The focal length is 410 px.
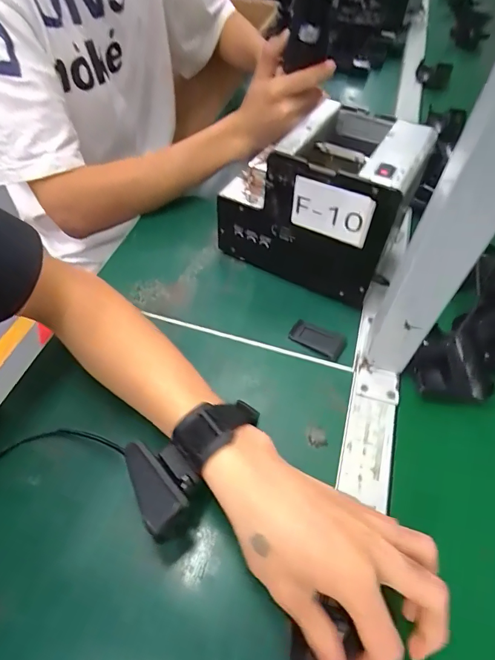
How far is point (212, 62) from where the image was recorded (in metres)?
0.764

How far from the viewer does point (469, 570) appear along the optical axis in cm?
38.9

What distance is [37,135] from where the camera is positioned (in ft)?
1.536

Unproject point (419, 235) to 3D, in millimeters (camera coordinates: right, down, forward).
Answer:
(126, -69, 300)

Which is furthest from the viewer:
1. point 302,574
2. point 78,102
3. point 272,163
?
point 78,102

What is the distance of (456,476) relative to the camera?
1.248 feet

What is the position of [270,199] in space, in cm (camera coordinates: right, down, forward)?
(2.3, -12.8, 39.9)

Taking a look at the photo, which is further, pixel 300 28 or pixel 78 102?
pixel 78 102

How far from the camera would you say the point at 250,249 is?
0.462 metres

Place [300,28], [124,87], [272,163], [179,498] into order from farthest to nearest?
[124,87] → [300,28] → [272,163] → [179,498]

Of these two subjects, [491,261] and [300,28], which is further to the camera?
[491,261]

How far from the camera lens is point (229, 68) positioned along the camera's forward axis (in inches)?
28.40

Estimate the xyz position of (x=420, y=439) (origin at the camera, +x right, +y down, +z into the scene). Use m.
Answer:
(0.164, 0.103, 0.386)

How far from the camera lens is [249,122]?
0.509 metres

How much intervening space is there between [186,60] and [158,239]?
44.9cm

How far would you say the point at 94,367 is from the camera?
1.124 ft

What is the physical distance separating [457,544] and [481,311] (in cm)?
23.4

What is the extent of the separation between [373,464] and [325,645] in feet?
0.461

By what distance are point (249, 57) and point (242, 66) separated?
27 millimetres

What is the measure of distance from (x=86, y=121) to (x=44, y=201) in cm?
15.4

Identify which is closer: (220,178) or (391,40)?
(220,178)

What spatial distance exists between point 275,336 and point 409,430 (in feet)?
0.517

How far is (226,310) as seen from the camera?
437mm
